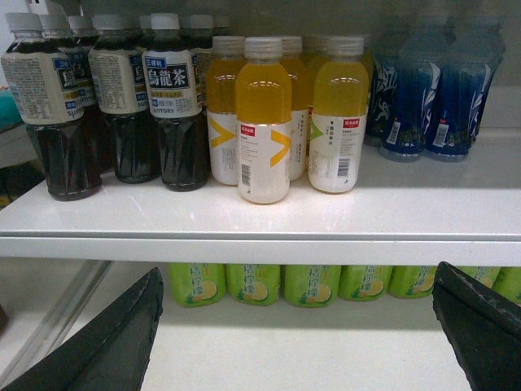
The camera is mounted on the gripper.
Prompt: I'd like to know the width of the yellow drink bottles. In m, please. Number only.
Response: 0.059

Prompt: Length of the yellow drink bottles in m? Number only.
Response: 0.182

